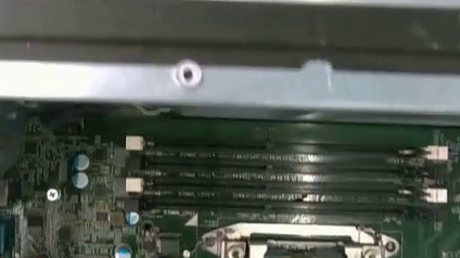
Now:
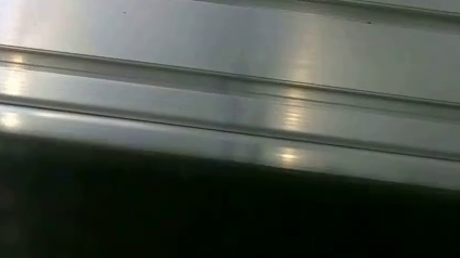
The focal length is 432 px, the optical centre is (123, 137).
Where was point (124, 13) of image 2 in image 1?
hidden
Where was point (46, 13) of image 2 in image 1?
hidden
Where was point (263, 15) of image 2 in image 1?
out of view
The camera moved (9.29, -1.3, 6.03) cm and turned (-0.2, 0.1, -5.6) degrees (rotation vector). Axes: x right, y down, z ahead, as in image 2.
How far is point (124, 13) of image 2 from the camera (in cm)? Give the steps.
In image 1: hidden, so can't triangulate
Depth by eye: about 19.2 cm
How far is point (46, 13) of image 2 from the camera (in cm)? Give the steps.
In image 1: hidden, so can't triangulate
Depth by eye: about 19.2 cm
